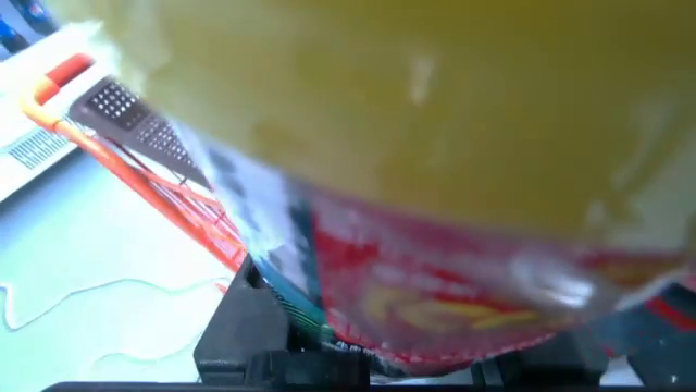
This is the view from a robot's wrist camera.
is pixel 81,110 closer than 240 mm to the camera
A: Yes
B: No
B: No
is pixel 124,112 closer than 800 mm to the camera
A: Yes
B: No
A: Yes
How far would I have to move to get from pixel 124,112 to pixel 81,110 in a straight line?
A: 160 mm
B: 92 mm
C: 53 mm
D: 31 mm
C: 53 mm
